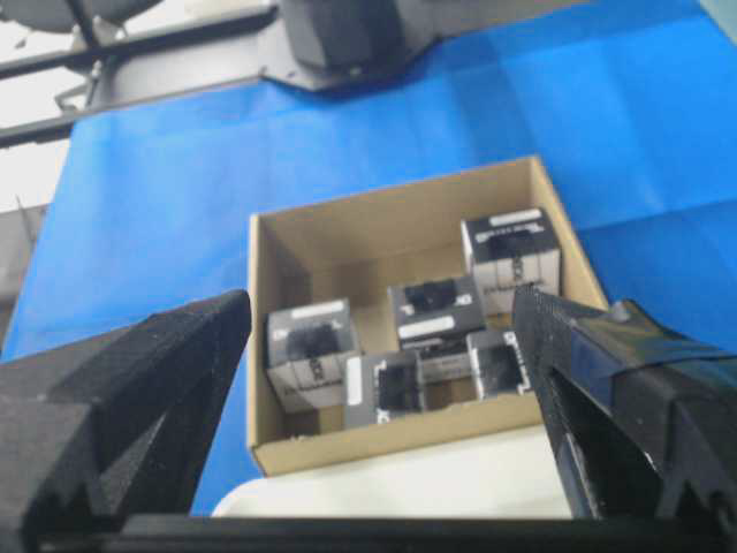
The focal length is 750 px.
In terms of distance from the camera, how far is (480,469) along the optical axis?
424 millimetres

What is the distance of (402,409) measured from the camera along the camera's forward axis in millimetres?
435

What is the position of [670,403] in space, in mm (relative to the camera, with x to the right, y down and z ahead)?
(37, 14, 90)

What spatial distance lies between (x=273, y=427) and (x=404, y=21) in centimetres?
53.8

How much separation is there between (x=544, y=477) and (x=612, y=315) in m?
0.320

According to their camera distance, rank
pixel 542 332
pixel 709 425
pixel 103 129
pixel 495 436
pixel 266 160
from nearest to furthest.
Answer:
pixel 709 425
pixel 542 332
pixel 495 436
pixel 266 160
pixel 103 129

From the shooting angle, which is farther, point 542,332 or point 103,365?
point 542,332

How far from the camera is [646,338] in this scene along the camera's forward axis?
112mm

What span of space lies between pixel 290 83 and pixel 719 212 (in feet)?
1.453

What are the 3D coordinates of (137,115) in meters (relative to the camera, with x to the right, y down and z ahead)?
(-0.249, -0.189, 0.824)

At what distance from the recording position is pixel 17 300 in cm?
66.4

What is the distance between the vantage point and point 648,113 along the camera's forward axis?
26.48 inches

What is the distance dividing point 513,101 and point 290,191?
23.3 centimetres

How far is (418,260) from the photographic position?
0.591m

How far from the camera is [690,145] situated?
63.3 centimetres

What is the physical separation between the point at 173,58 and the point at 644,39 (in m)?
0.540

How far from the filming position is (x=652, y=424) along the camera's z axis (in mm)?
96

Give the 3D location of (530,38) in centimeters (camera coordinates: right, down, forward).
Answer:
(17.7, -26.5, 79.6)

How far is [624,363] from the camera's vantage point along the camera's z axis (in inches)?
4.08

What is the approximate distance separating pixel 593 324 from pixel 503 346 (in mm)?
336

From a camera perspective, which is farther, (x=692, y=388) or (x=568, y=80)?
(x=568, y=80)

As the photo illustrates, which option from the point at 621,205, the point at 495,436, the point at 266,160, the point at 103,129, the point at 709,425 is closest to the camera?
the point at 709,425

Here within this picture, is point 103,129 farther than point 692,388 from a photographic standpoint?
Yes
